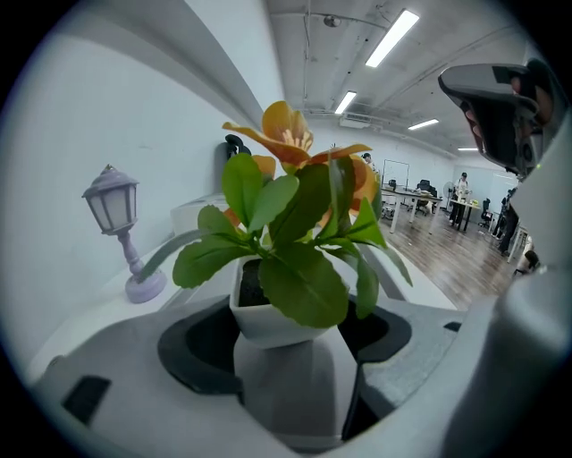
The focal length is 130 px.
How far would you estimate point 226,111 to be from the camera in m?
0.673

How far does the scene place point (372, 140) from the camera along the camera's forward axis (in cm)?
412.8

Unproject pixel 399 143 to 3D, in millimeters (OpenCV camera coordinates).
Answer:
(4602, -3451, 3999)

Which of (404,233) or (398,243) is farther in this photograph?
(404,233)

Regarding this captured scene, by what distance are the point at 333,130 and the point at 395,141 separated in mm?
2651

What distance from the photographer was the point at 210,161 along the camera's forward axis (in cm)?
62.2

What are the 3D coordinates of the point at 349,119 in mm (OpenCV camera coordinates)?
(2110, -3687, 3608)

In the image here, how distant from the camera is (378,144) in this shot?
4144mm

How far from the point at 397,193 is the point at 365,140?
3551 mm

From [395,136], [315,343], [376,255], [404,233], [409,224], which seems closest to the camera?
[315,343]

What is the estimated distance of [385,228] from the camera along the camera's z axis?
2.463 meters

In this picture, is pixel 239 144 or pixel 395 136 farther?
pixel 395 136

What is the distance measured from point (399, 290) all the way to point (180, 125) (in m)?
0.778

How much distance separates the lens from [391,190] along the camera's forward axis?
7.270ft

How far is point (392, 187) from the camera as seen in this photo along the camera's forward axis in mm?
2411

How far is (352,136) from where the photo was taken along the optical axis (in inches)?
163.83

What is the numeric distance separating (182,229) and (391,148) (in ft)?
21.798

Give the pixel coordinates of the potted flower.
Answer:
(278, 315)
